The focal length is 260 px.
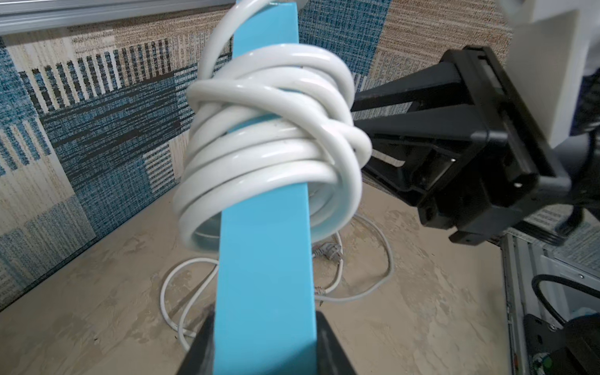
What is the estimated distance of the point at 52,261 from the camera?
0.411m

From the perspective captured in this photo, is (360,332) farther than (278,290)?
Yes

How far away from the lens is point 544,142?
0.465 ft

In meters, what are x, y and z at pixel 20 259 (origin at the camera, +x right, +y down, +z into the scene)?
(-0.438, 0.107, 0.361)

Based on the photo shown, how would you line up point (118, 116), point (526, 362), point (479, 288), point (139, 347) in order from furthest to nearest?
1. point (479, 288)
2. point (526, 362)
3. point (118, 116)
4. point (139, 347)

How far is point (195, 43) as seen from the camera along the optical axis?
1.772 ft

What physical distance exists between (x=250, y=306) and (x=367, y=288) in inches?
19.25

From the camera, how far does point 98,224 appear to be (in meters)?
0.473

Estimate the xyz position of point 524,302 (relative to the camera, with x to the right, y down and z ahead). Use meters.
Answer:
(0.415, 0.200, 0.565)

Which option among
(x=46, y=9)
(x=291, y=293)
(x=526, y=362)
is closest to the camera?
(x=291, y=293)

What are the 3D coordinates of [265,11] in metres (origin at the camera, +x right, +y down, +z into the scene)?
(-0.016, -0.076, 0.117)

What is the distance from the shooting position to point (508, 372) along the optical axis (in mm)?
477

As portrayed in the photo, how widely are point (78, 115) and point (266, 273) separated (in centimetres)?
46.3

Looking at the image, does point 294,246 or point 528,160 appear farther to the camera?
point 528,160

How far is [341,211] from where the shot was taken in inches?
4.37

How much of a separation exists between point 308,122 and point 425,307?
1.776ft

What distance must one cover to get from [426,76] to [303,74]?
0.359 ft

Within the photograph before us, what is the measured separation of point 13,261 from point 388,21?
80.2 centimetres

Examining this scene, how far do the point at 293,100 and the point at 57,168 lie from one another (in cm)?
47.4

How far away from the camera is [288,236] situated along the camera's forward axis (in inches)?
3.50

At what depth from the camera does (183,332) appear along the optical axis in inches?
15.76

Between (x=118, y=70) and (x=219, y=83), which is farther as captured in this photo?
(x=118, y=70)

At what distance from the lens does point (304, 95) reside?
0.093m
